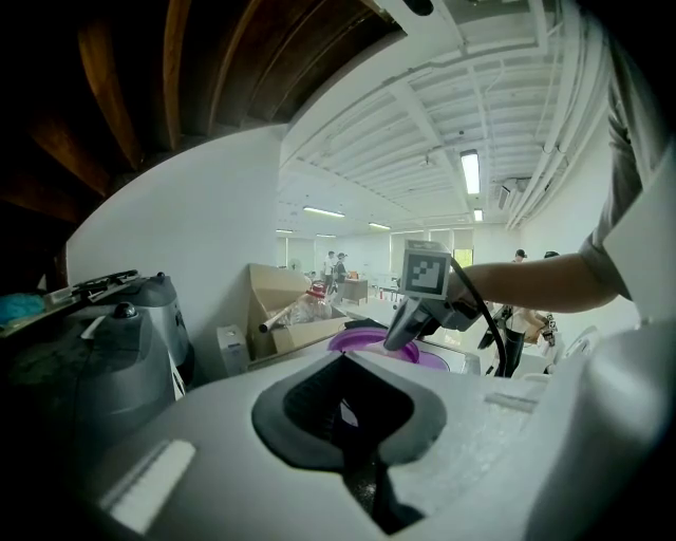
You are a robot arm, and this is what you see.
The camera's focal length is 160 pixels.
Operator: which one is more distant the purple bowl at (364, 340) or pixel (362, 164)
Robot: pixel (362, 164)
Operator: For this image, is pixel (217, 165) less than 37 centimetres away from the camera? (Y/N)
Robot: N
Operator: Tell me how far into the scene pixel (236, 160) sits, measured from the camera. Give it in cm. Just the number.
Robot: 99.0
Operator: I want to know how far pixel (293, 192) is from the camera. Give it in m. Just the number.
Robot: 3.094
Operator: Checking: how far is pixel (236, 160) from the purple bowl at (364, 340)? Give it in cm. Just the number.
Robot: 152.3
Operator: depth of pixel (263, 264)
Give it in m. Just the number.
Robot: 1.316
